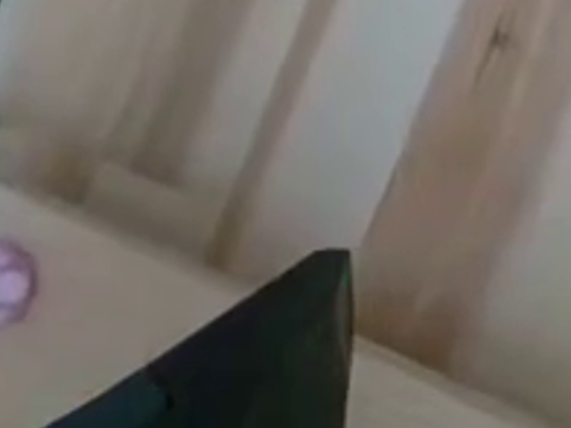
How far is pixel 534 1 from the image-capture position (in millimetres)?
258

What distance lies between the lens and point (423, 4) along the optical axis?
27.0 centimetres

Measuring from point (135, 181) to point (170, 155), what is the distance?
0.046ft

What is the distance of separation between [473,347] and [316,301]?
187mm

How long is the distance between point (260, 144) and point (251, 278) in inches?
1.57

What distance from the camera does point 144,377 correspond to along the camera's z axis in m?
0.078

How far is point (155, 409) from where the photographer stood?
72 millimetres

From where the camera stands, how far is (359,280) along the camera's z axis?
0.919 ft

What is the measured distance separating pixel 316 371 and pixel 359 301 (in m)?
0.192

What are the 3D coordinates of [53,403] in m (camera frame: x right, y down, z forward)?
(-0.058, 0.048, 0.262)

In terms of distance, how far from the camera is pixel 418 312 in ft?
0.899

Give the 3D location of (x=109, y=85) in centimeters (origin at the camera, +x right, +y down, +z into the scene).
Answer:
(-5.3, -4.0, 30.7)

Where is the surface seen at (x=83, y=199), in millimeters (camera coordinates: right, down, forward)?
(-61, -5, 311)

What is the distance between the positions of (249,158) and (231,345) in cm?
21.1

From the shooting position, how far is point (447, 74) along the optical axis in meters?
0.268

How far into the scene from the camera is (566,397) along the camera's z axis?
259mm

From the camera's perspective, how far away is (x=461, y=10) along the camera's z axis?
0.266 metres
